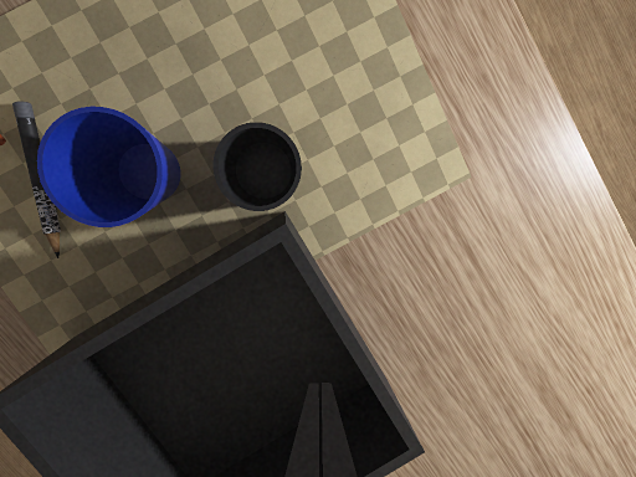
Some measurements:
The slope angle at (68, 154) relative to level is 82°.
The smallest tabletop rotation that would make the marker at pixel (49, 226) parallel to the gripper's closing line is 84°.
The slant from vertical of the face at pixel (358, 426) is 0°.
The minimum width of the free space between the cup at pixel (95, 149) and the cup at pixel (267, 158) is 1 inch.
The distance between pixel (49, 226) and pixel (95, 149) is 3 inches.
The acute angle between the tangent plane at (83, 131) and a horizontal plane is 82°.
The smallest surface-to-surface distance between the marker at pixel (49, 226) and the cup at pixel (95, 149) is 2 inches.
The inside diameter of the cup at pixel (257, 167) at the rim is 2 inches.
